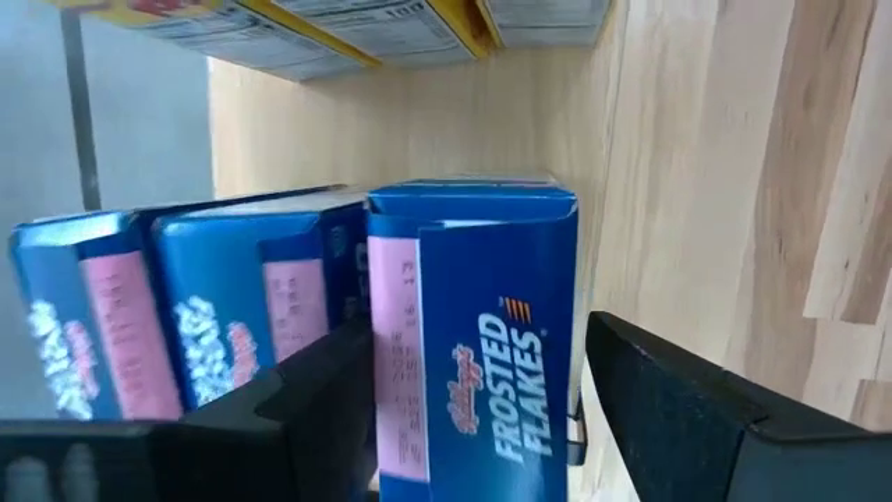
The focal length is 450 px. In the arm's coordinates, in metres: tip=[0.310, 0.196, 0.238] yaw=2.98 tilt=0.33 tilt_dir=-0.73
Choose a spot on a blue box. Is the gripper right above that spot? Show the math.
Blue box: at (471, 236)
Spot straight below the gripper: (490, 333)
Error right in the image ≈ 0.001 m
Error up in the image ≈ 0.026 m
Image right, in the arm's axes = (cos(yaw), sin(yaw)) = (cos(2.98), sin(2.98)) = (-0.987, 0.161)
Image up, in the arm's axes = (-sin(yaw), cos(yaw)) = (-0.161, -0.987)
Move = error right × image right + error up × image up = 0.001 × (-0.987, 0.161) + 0.026 × (-0.161, -0.987) = (-0.005, -0.026) m
Target = tip + move = (0.310, 0.196) + (-0.005, -0.026) = (0.305, 0.170) m
Length of the move = √((-0.005)² + (-0.026)²) = 0.026 m
Lined up (within 0.02 m)? 0.026 ≥ 0.02, so no
